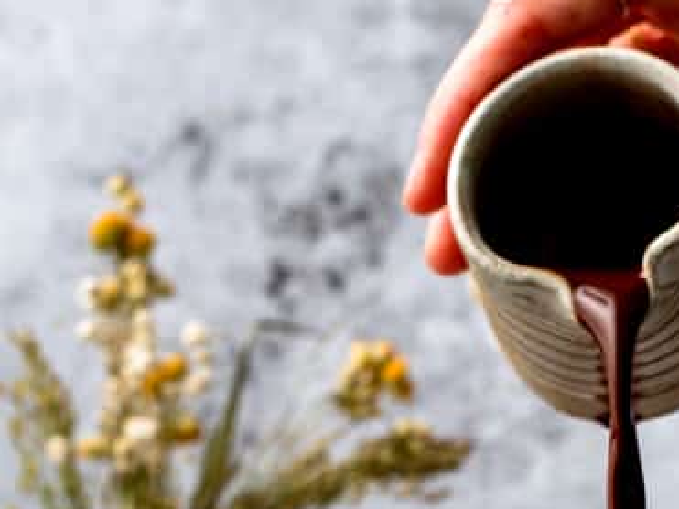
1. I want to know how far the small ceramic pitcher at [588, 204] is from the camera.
The range from the camera to the small ceramic pitcher at [588, 204] is 78.0cm.
